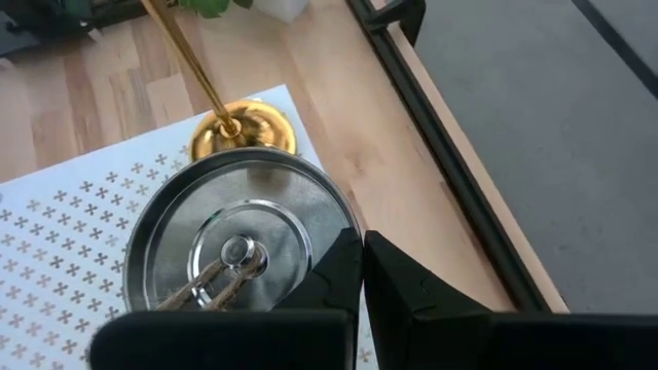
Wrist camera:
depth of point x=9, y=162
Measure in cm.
36.0

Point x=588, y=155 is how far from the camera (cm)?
127.5

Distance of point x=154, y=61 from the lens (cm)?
40.2

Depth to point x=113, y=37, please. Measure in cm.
41.4

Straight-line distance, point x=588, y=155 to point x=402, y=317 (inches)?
61.8

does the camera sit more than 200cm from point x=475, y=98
no

